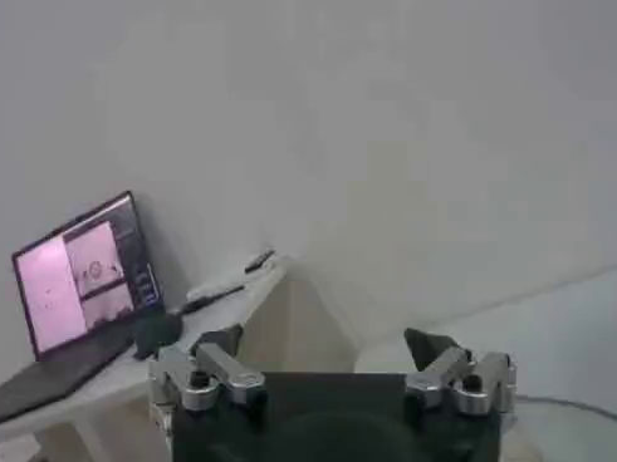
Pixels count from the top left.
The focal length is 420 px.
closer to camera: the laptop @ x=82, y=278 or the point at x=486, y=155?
The point at x=486, y=155
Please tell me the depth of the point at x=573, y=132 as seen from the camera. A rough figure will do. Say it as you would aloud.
Five hundred eighty-six millimetres
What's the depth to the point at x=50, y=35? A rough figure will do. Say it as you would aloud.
Seven hundred sixty-nine millimetres
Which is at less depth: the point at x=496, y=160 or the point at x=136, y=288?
The point at x=496, y=160
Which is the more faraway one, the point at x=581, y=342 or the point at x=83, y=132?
The point at x=83, y=132
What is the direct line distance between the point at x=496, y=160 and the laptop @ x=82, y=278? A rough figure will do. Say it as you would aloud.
Seven hundred seventy-six millimetres
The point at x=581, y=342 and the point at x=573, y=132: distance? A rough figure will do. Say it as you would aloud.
Two hundred ninety-two millimetres
